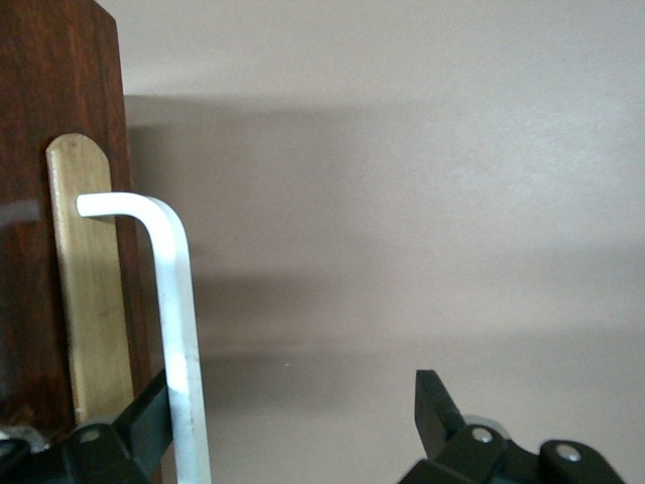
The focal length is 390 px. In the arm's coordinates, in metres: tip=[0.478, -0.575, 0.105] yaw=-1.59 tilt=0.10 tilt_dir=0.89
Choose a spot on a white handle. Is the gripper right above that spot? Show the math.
White handle: pixel (159, 219)
Where the gripper would land: (324, 330)
Error right in the image ≈ -0.041 m
Error up in the image ≈ 0.073 m
Image right, in the arm's axes = (cos(yaw), sin(yaw)) = (cos(-1.59), sin(-1.59)) = (-0.019, -1.000)
Image up, in the arm's axes = (-sin(yaw), cos(yaw)) = (1.000, -0.019)
Move = error right · image right + error up · image up = -0.041 · (-0.019, -1.000) + 0.073 · (1.000, -0.019) = (0.074, 0.040) m
Target = tip + move = (0.478, -0.575) + (0.074, 0.040) = (0.552, -0.535) m
Distance to move = √(0.074² + 0.040²) = 0.084 m
Lined up (within 0.02 m)? 0.084 ≥ 0.02, so no
